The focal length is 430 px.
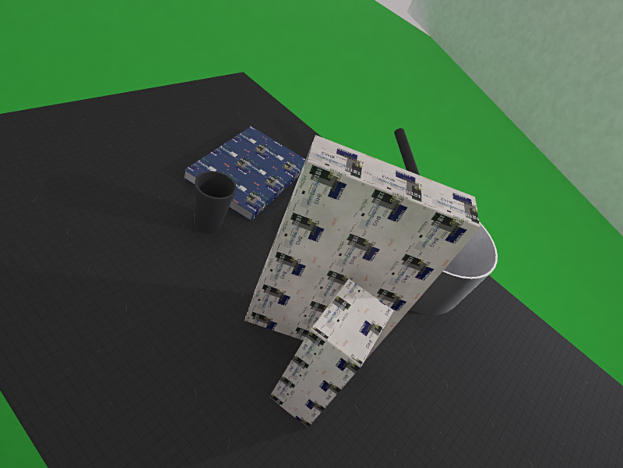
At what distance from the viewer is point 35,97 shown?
219.2 centimetres

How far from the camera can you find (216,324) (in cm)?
62.2

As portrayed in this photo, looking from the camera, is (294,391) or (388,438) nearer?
(294,391)

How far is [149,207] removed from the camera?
72.9 centimetres

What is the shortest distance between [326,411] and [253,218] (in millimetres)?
360

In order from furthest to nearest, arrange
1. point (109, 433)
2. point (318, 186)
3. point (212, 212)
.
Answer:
point (212, 212)
point (109, 433)
point (318, 186)

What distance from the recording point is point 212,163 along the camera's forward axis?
2.705 ft

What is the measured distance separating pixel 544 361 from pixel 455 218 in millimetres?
498

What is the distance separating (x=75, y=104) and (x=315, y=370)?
28.23 inches

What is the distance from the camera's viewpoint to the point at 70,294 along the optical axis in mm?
583

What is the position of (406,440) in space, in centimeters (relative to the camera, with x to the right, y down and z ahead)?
(13.2, 28.6, 59.6)

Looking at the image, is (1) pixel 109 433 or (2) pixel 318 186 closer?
(2) pixel 318 186

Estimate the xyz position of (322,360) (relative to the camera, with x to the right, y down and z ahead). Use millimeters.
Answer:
(12, 138, 470)

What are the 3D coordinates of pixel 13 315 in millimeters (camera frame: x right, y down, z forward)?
(-375, 102, 541)

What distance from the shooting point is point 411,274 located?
0.515m

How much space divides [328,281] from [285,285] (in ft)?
0.198

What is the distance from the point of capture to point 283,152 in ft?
3.027

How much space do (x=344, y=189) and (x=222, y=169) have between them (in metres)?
0.434

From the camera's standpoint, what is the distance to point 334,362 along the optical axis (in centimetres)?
46.1

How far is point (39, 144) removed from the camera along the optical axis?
745 mm

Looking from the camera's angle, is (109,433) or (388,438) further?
(388,438)

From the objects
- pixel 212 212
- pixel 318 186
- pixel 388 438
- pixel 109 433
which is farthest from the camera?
pixel 212 212

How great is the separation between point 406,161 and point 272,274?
0.432 m
